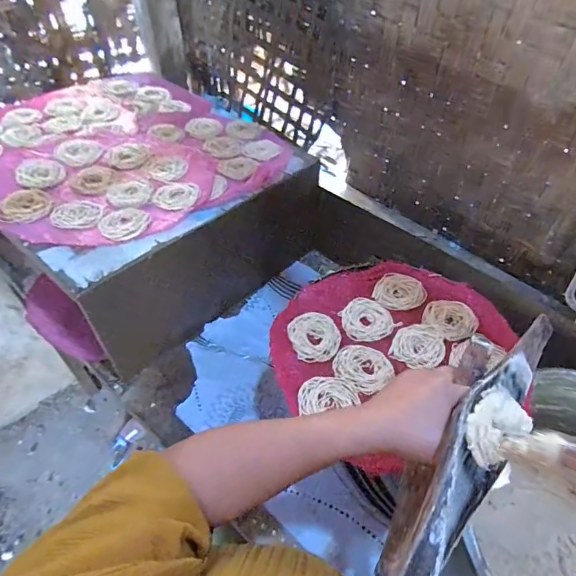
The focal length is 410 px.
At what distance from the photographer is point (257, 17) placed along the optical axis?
3.340 feet

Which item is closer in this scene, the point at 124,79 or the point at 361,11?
the point at 361,11

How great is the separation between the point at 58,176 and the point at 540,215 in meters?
0.886

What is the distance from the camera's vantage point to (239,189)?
75.4 cm

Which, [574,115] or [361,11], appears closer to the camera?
[574,115]

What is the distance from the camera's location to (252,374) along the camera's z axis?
2.538 feet

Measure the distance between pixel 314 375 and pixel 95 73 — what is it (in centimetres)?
113.7

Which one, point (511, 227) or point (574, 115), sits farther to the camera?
point (511, 227)

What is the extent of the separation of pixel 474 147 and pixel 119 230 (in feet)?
2.150

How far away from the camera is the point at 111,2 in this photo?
1.163 meters

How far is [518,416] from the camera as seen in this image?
11.44 inches

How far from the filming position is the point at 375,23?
0.803 meters

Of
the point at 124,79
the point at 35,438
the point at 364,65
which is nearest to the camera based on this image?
the point at 364,65

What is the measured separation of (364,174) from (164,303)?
0.578 meters

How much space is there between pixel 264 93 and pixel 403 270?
2.123 ft

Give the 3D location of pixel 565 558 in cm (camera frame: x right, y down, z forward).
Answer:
(38.3, 37.4, 50.8)

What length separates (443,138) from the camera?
0.815 m

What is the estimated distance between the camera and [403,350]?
0.557 metres

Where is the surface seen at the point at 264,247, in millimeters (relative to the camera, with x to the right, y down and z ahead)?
(-44, -80, 848)

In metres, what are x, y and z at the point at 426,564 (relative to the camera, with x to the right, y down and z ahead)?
(0.086, 0.171, 0.235)

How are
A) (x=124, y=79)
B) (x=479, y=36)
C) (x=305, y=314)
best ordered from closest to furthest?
(x=305, y=314) → (x=479, y=36) → (x=124, y=79)

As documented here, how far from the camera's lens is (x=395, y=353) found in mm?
555

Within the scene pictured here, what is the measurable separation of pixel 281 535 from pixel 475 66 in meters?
0.815
